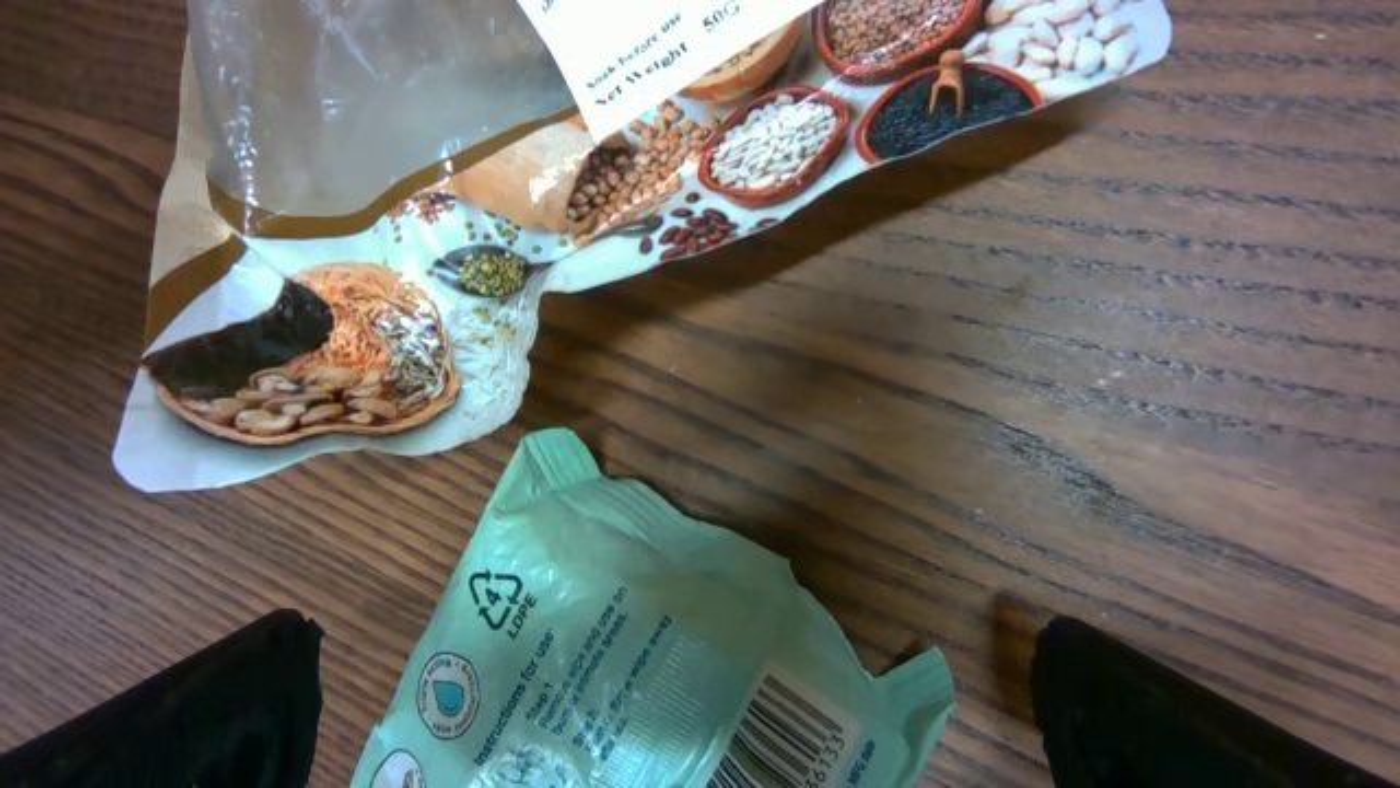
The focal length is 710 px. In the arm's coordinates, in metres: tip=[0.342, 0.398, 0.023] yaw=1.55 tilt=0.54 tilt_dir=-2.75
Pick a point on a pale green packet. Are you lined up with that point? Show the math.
Pale green packet: pixel (637, 659)
Going straight down, the gripper lands at: (706, 633)
Gap right in the image ≈ -0.010 m
Gap up in the image ≈ -0.004 m
Image right, in the arm's axes = (cos(yaw), sin(yaw)) = (cos(1.55), sin(1.55)) = (0.021, 1.000)
Image up, in the arm's axes = (-sin(yaw), cos(yaw)) = (-1.000, 0.021)
Move = gap right · image right + gap up · image up = -0.010 · (0.021, 1.000) + (-0.004) · (-1.000, 0.021) = (0.004, -0.010) m
New position = tip + move = (0.342, 0.398) + (0.004, -0.010) = (0.346, 0.388) m
Distance to move = √(0.004² + (-0.010)²) = 0.011 m
Lined up (within 0.02 m)? 0.011 < 0.02, so yes
